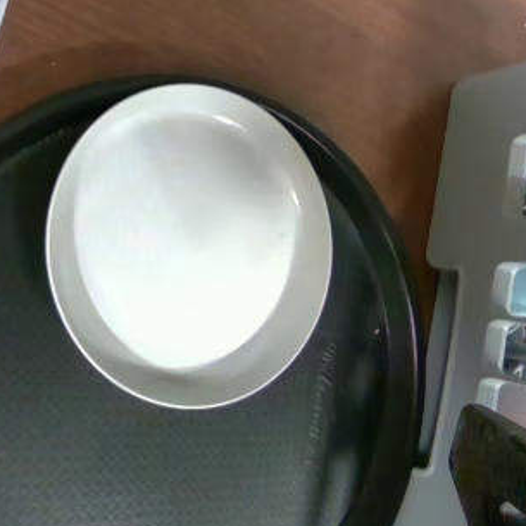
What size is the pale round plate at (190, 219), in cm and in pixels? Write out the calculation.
Real size ≈ 19.0 cm
Edge pixels: (188, 85), (188, 407)
Size in the image = 407 - 85 = 322 px
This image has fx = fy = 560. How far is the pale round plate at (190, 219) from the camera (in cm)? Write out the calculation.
Depth = focal length * real size / size in the image = 560 * 19.0 / 322 = 33.0 cm
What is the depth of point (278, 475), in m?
0.364
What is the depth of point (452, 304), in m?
0.411
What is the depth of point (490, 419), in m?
0.086
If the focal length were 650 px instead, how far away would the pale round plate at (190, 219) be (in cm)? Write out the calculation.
Depth = focal length * real size / size in the image = 650 * 19.0 / 322 = 38.4 cm
